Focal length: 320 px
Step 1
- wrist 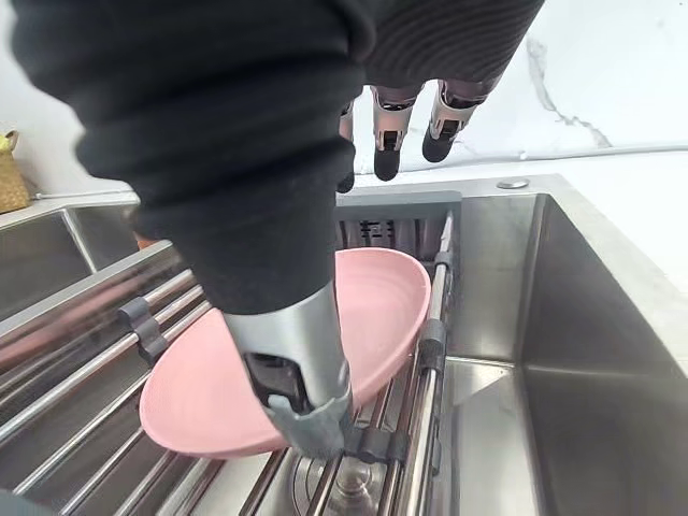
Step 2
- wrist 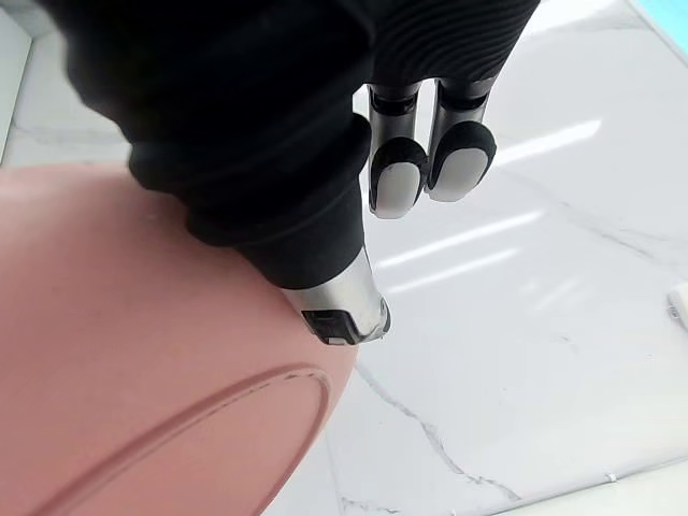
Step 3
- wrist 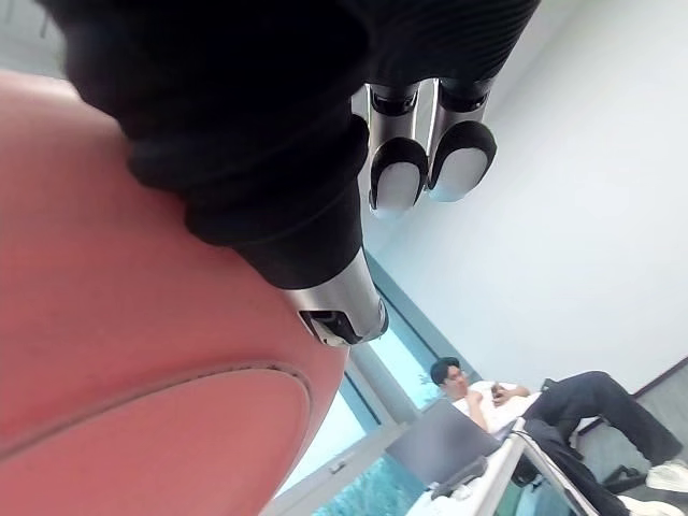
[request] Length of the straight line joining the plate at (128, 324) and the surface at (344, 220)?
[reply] 5.0 cm
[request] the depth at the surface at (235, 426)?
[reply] 9.3 cm
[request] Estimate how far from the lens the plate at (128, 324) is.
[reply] 6.8 cm
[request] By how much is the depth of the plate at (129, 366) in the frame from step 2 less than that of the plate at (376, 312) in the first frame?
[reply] 15.9 cm
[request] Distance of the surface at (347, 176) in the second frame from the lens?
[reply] 6.4 cm
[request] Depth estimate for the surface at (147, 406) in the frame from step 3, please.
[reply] 7.4 cm
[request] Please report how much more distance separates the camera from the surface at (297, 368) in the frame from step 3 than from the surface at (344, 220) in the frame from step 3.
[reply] 3.1 cm
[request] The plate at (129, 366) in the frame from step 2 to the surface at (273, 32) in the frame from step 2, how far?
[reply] 7.7 cm
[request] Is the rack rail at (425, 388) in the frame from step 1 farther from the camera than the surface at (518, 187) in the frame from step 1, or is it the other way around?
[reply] The surface at (518, 187) in the frame from step 1
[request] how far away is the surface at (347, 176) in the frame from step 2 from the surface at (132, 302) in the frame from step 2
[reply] 5.9 cm
